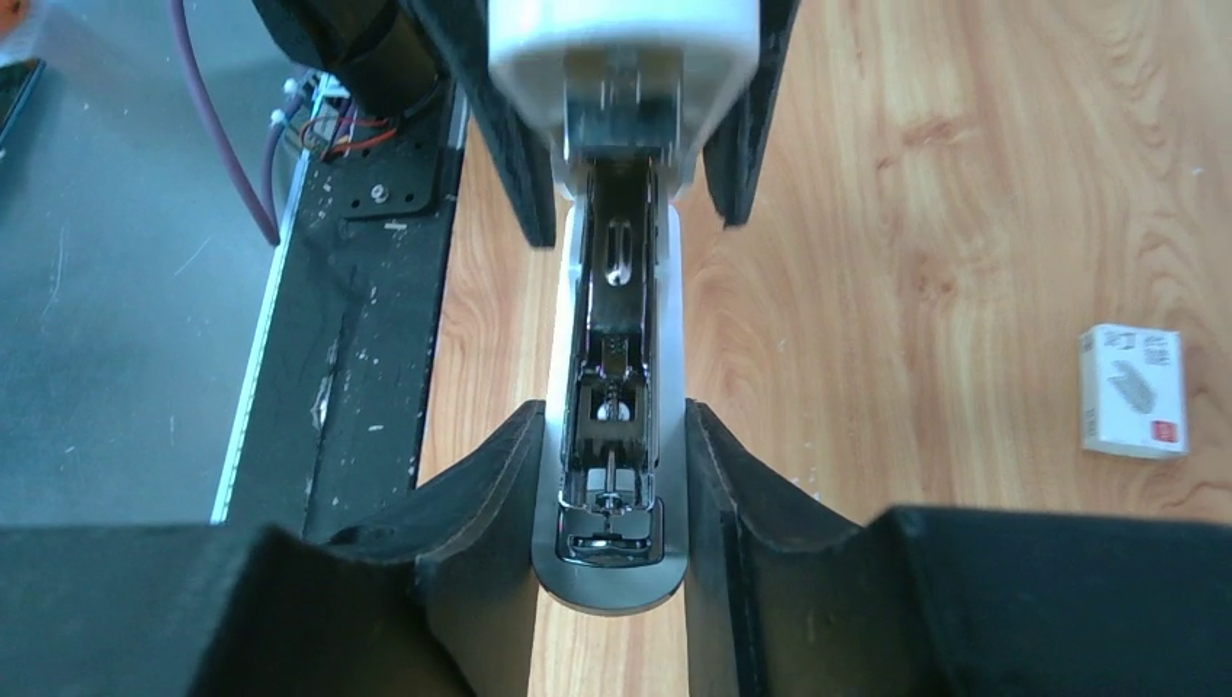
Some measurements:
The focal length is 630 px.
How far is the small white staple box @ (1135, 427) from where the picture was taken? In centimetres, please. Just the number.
25.4

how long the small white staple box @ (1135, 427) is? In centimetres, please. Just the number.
5.6

